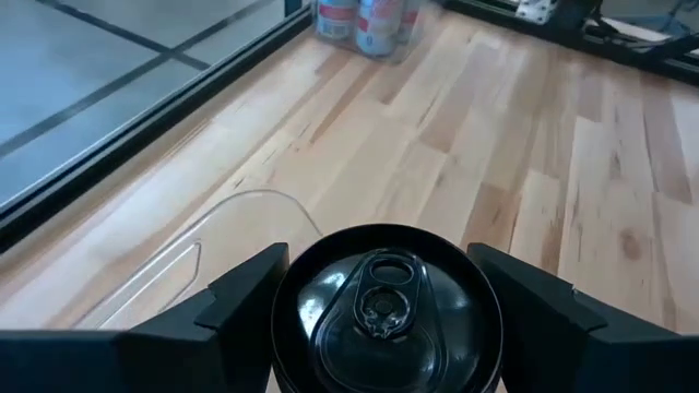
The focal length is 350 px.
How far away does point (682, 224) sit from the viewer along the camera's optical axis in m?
0.371

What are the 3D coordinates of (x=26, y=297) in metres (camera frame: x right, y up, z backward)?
(-0.242, -0.073, -0.260)

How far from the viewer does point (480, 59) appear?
1.798 feet

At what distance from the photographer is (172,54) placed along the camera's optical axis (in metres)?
2.123

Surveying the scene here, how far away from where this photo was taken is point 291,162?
1.222 feet

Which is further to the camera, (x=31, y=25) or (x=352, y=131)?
(x=31, y=25)

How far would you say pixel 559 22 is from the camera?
598 mm

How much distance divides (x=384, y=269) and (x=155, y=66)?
239.1cm

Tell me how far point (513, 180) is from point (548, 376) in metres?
0.351

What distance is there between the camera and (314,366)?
79mm

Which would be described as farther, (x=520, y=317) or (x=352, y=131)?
(x=352, y=131)

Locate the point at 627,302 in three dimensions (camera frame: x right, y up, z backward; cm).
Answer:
(24.1, -9.0, -30.6)

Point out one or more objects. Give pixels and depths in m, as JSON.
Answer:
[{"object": "dark-topped soda can", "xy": [382, 311], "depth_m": 0.083}]

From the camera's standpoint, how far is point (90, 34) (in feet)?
7.121

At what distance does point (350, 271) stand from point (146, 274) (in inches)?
9.77

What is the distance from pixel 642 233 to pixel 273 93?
439 mm

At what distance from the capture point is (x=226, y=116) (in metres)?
0.409

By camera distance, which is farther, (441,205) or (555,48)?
(555,48)
